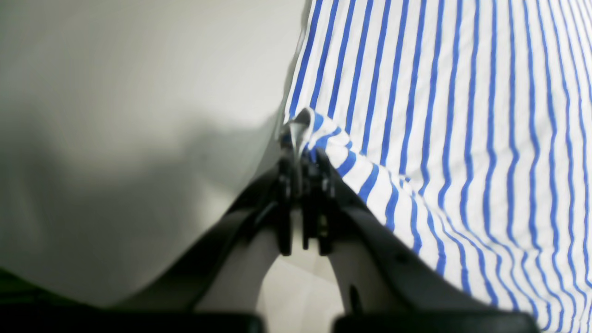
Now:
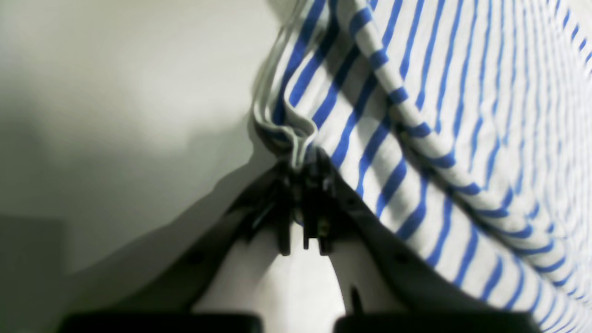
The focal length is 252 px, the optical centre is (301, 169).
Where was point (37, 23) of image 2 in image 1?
[201, 72]
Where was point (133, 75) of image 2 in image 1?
[240, 80]
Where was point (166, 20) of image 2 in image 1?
[246, 51]
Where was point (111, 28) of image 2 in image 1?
[227, 64]
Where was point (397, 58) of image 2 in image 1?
[379, 16]
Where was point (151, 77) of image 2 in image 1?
[247, 78]
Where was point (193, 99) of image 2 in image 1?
[267, 81]
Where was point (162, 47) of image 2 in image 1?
[248, 64]
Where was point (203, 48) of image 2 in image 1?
[264, 57]
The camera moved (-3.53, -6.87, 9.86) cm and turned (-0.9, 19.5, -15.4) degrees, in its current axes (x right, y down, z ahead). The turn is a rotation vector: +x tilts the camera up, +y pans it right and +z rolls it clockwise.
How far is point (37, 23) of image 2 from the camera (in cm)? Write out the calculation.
Match in image 1: (201, 72)
Lens distortion: too large to triangulate
Depth ≈ 9.5 cm
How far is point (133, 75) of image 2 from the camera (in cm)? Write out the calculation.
Match in image 1: (240, 80)
Lens distortion: small
With the camera's turn undone = (240, 80) rotated by (0.9, -19.5, 15.4) degrees = (170, 35)
Disparity in y = 35 - 75 = -40 px
Pixels from centre = 35 - 169 = -134 px
Depth = (focal length · move down - pixels from centre · move ahead) / disparity = (252 · (-6.87) - (-134) · 9.86) / (-40) = (-1731.24 - (-1321.24)) / (-40) = -410 / (-40) = 10.2 cm
